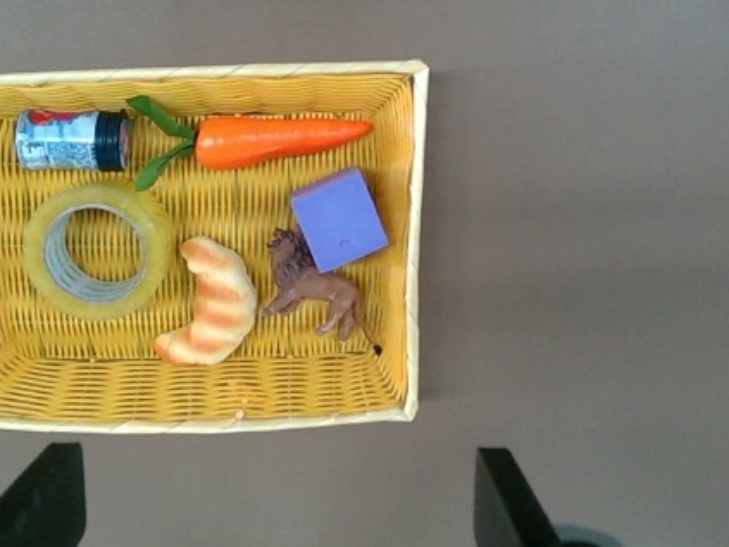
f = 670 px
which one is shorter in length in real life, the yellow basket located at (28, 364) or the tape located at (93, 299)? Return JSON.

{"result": "tape"}

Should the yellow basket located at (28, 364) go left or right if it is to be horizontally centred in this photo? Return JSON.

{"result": "right"}

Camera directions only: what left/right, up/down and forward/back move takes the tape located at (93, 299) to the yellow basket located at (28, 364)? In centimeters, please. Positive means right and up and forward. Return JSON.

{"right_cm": -7.8, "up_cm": -6.5, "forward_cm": 5.3}

